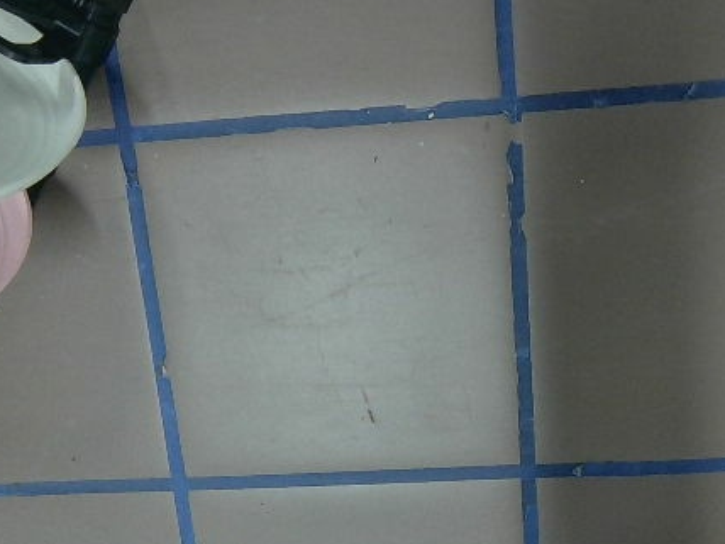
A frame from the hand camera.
Estimate the distance between the camera and the spot at 134,280. No need to be exact. Answer: ~53 centimetres
What's the depth to the spot at 365,278? No need to be exact. Answer: ~51 centimetres
What distance separates the spot at 365,363 from the camera? No need to be exact. Answer: ~52 centimetres
Please estimate how far the spot at 595,417 lies from the spot at 304,75. No need to be exact. Answer: ~29 centimetres
Distance from the spot at 715,282 to the spot at 365,278? No need to be exact. Answer: ~22 centimetres
More than 20 centimetres between the camera and the spot at 304,75? Answer: Yes
Please tell me the depth of the spot at 595,417 as seen from the camera. No need to be exact. Answer: ~51 centimetres
